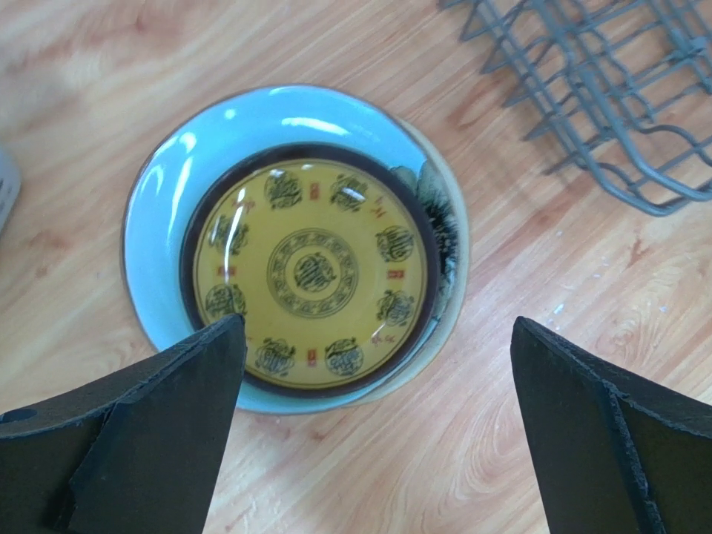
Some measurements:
Left/right direction to push the small yellow-patterned plate seen at (309,256) to the dish rack seen at (661,86): right.
Along the image's vertical axis, the small yellow-patterned plate seen at (309,256) is displaced from the dish rack seen at (661,86) in this direction: down.
